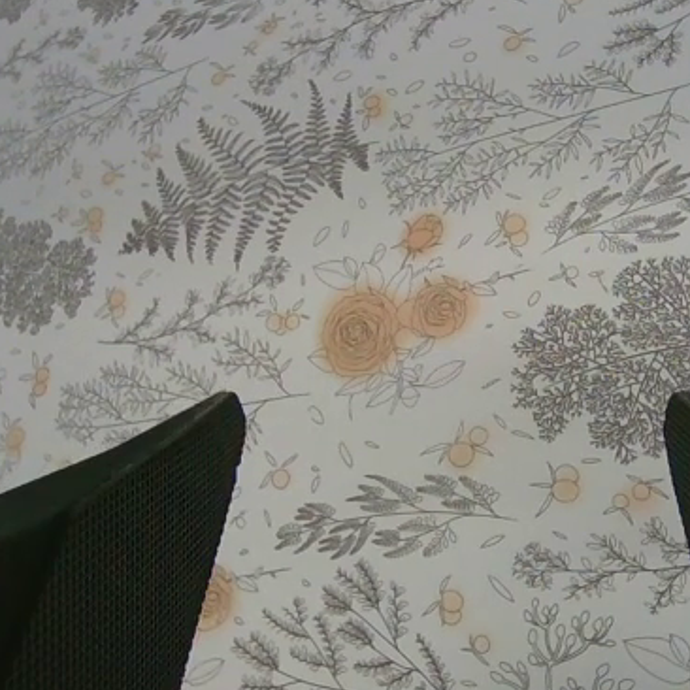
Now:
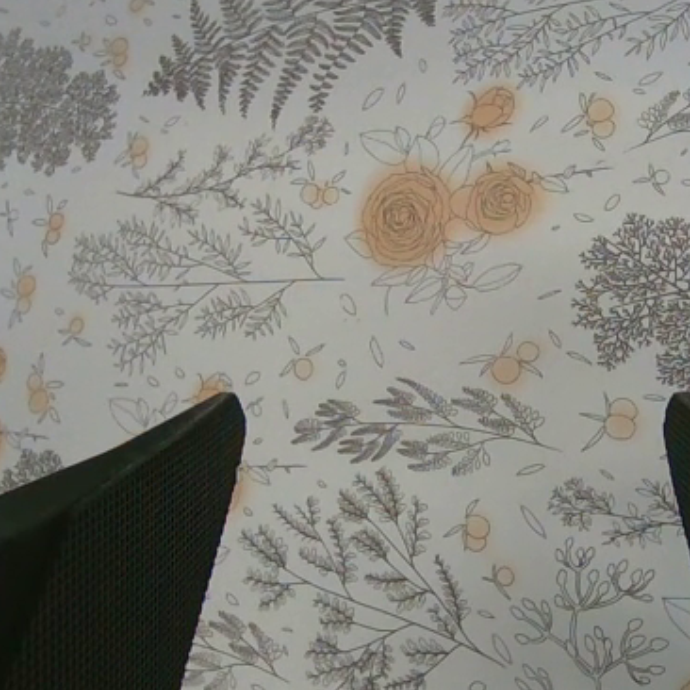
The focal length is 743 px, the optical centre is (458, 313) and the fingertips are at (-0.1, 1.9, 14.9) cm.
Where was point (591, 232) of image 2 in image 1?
[519, 326]
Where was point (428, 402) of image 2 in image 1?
[396, 493]
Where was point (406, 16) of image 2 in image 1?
[344, 164]
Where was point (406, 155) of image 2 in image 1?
[355, 280]
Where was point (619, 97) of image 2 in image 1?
[528, 211]
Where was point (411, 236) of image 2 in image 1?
[366, 348]
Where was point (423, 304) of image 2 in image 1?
[382, 406]
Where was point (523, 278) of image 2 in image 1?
[466, 372]
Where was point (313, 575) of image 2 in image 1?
[305, 673]
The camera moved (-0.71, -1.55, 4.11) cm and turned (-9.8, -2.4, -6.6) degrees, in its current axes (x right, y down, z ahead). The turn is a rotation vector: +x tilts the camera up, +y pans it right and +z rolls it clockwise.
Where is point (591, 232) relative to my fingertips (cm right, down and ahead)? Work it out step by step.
Match in image 1: (519, 326)
Lens distortion: small
Corrected for the turn = (519, 326) rotated by (9.8, 2.4, 6.6) degrees = (557, 207)
Shift in x = 557 - 591 = -34 px
Pixels from centre = 557 - 458 = 99 px
Depth = (focal length × move right - pixels from centre × move ahead) / shift = (743 × (-0.71) - 99 × 4.11) / (-34) = (-527.53 - 406.89) / (-34) = -934.42 / (-34) = 27.5 cm
Right of the camera = (x - centre x) × depth / focal length = (591 - 458) × 27.5 / 743 = 4.9 cm
Down from the camera = (y - centre y) × depth / focal length = (232 - 313) × 27.5 / 743 = -3.0 cm
Offset = (right, down, depth) - fingertips = (4.9, -3.0, 27.5) - (-0.1, 1.9, 14.9) = (5.0, -4.9, 12.6) cm
Is that point where the fingertips would close? no
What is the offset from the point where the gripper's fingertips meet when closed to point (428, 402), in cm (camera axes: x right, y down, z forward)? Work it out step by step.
Match in image 1: (396, 493)
Lens distortion: small
Corrected for the turn = (396, 493) rotated by (9.8, 2.4, 6.6) degrees = (416, 356)
Shift in y = 356 - 402 = -46 px
Pixels from centre = 356 - 313 = 43 px
Depth = (focal length × move down - pixels from centre × move ahead) / shift = (743 × (-1.55) - 43 × 4.11) / (-46) = (-1151.65 - 176.73) / (-46) = -1328.38 / (-46) = 28.9 cm
Right of the camera = (x - centre x) × depth / focal length = (428 - 458) × 28.9 / 743 = -1.2 cm
Down from the camera = (y - centre y) × depth / focal length = (402 - 313) × 28.9 / 743 = 3.5 cm
Offset = (right, down, depth) - fingertips = (-1.2, 3.5, 28.9) - (-0.1, 1.9, 14.9) = (-1.1, 1.6, 14.0) cm
Is that point where the fingertips would close? no
